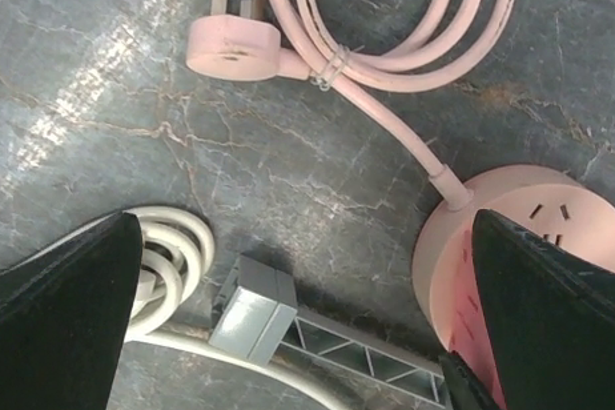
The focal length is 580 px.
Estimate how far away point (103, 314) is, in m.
0.12
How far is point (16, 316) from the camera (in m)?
0.09
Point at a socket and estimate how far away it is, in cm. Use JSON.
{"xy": [537, 213], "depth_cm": 25.2}
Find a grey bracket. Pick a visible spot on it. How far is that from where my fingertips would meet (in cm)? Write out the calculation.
Where the fingertips would meet: pixel (303, 227), depth ≈ 14.9 cm
Grey bracket: pixel (261, 305), depth ≈ 24.7 cm
Ahead = object depth - fingertip depth = 24.7 - 14.9 = 9.8 cm
Right of the fingertips ≈ -1.9 cm
Down from the fingertips ≈ 4.6 cm
Total distance = √(ahead² + right² + down²) = √(9.8² + (-1.9)² + 4.6²) = 11.0 cm
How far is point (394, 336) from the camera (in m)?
0.29
